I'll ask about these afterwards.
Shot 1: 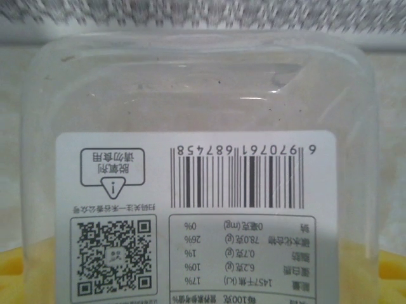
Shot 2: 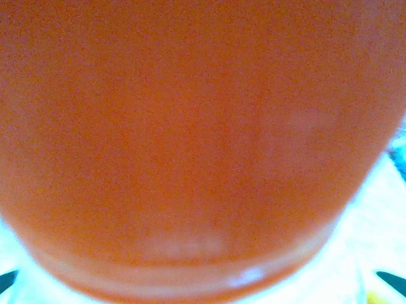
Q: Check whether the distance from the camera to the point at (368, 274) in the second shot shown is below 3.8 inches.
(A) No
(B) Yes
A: B
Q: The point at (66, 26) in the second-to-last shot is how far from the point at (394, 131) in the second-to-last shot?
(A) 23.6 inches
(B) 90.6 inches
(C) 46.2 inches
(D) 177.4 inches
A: A
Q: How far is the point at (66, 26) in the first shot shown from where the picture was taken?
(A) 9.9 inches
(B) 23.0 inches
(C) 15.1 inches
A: C
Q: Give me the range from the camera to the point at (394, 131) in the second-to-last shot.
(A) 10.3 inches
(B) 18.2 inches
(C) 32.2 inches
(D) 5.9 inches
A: B
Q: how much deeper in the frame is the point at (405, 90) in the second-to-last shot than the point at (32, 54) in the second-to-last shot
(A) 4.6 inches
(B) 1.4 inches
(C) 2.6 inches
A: A
